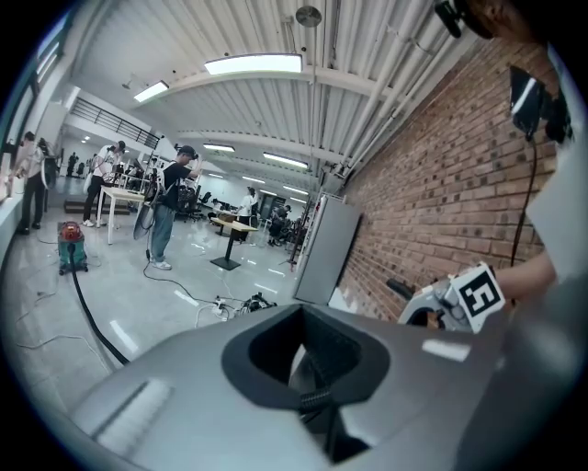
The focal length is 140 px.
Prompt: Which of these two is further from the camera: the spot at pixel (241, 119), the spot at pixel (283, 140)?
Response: The spot at pixel (283, 140) sits farther back.

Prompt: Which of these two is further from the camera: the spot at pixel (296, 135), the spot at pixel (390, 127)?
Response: The spot at pixel (296, 135) sits farther back.

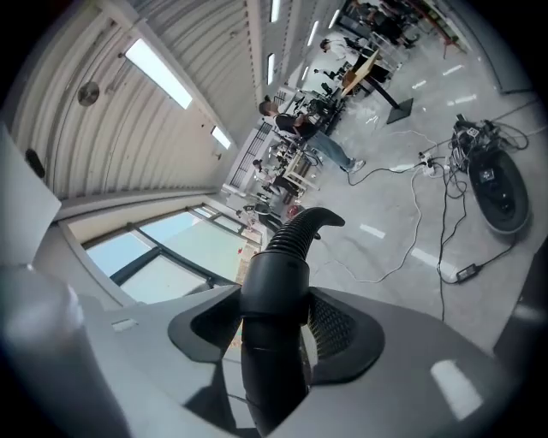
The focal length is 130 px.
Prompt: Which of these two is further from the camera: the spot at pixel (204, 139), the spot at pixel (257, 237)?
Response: The spot at pixel (257, 237) sits farther back.

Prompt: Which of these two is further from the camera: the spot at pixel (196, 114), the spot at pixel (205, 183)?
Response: The spot at pixel (205, 183) sits farther back.

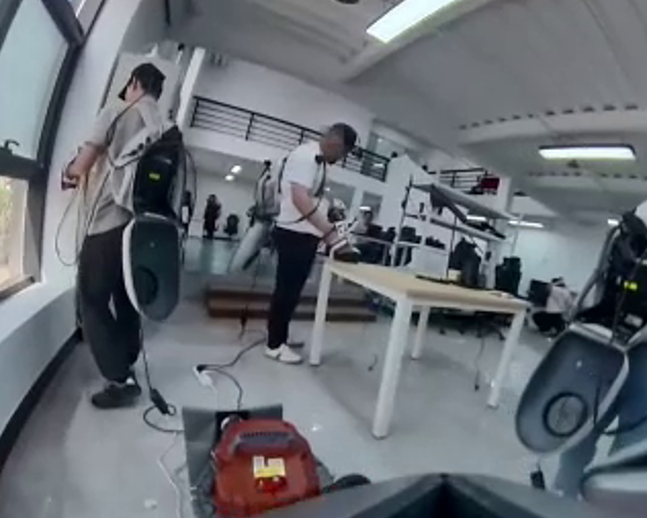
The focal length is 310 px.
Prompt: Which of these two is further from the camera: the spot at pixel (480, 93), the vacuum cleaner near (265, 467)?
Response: The spot at pixel (480, 93) sits farther back.

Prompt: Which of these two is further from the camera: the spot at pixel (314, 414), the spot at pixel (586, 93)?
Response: The spot at pixel (586, 93) sits farther back.

